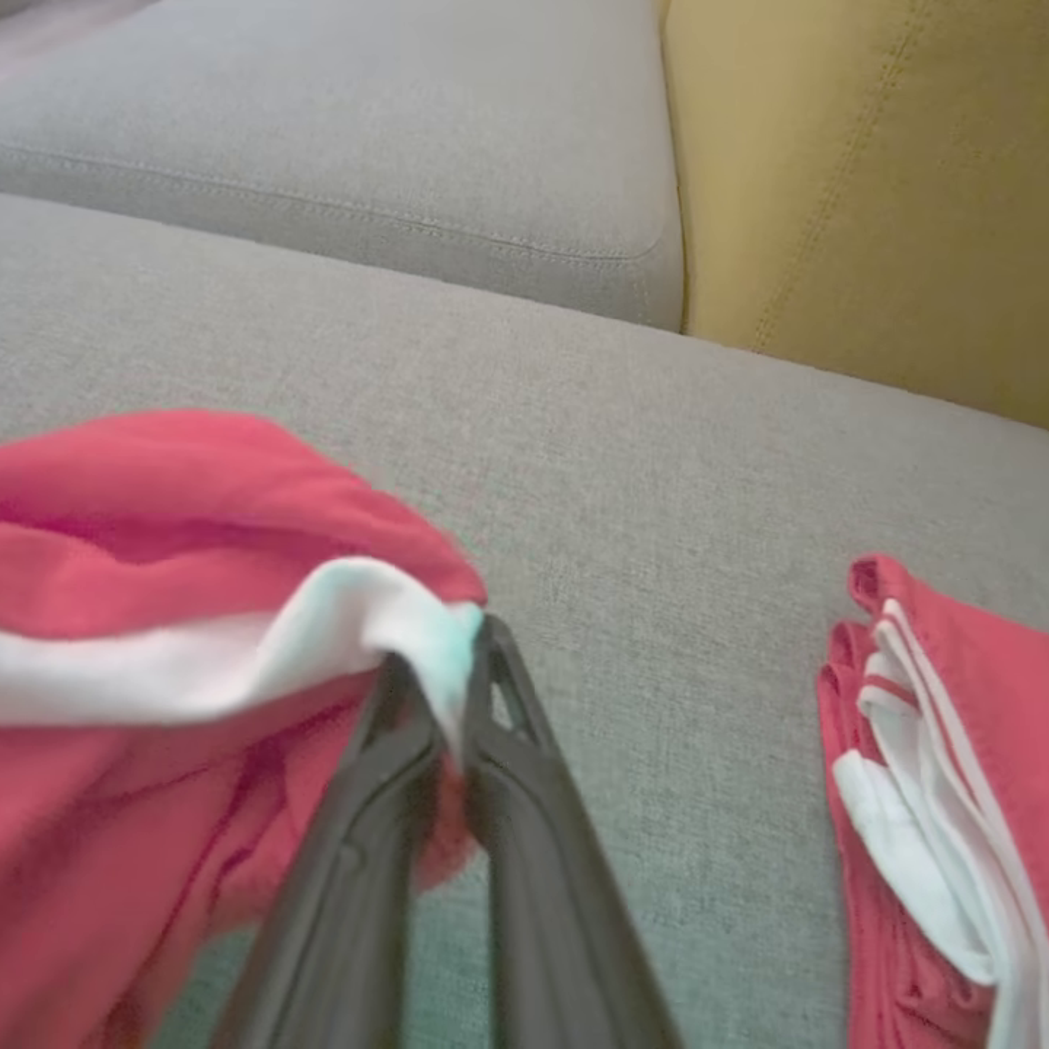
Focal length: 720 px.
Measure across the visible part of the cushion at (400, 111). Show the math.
Real size ≈ 48.3 cm
Edge pixels: (78, 45), (672, 167)
Apparent size = √((672 - 78)² + (167 - 45)²) = 606 px
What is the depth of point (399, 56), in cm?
58.7
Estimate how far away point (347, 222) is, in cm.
47.4
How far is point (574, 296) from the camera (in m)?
0.484
